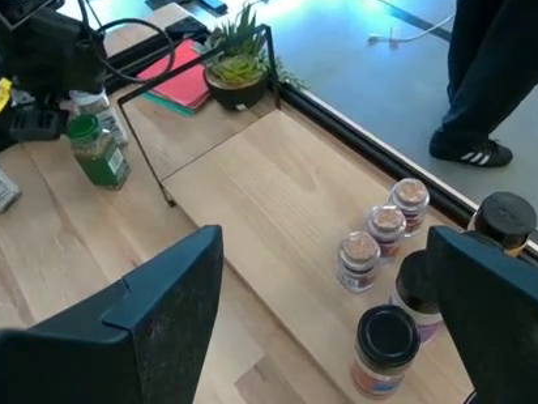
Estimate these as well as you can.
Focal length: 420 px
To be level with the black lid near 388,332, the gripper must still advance 145mm.
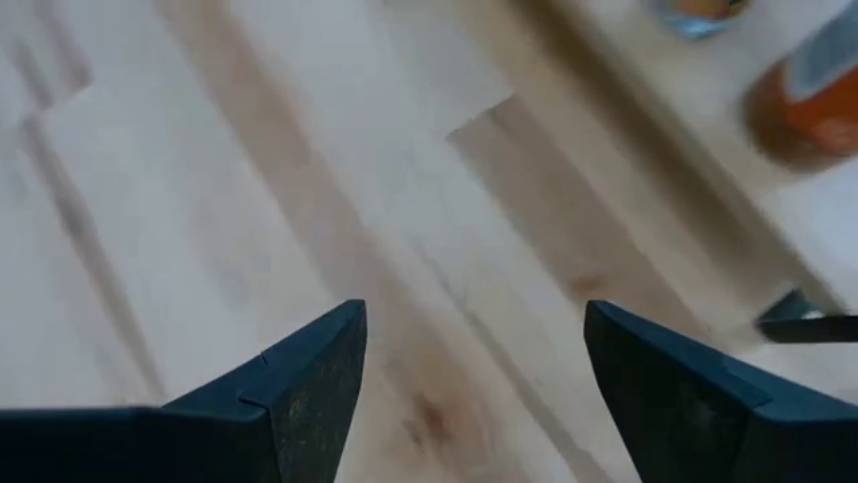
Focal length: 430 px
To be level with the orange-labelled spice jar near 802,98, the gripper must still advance 56mm.
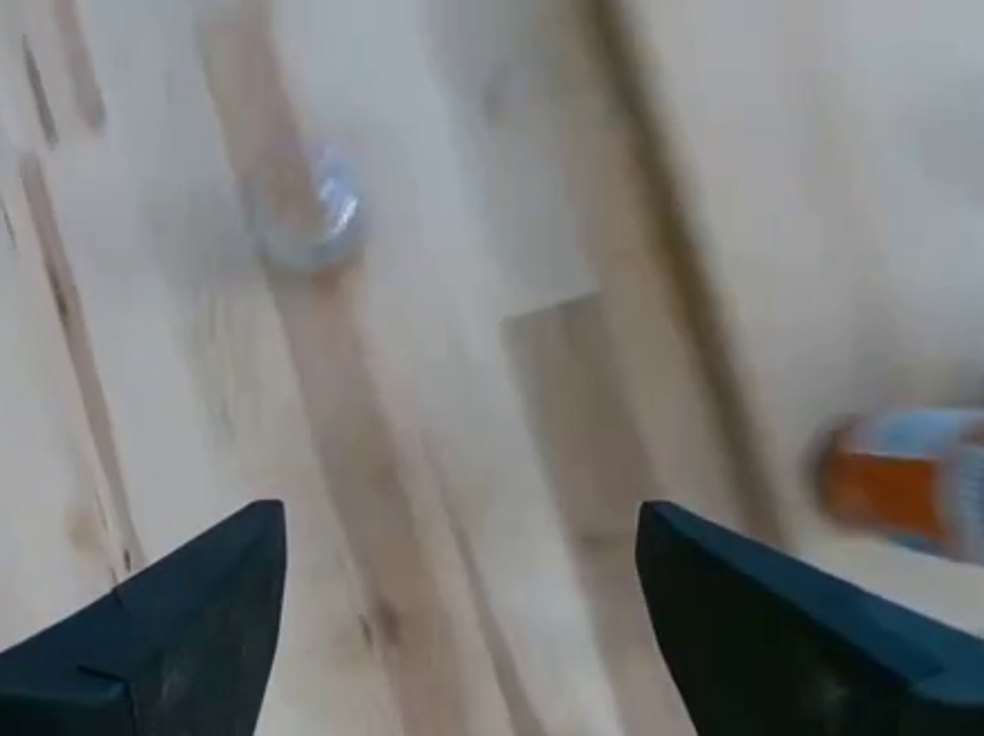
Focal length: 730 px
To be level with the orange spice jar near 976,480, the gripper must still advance 69mm.
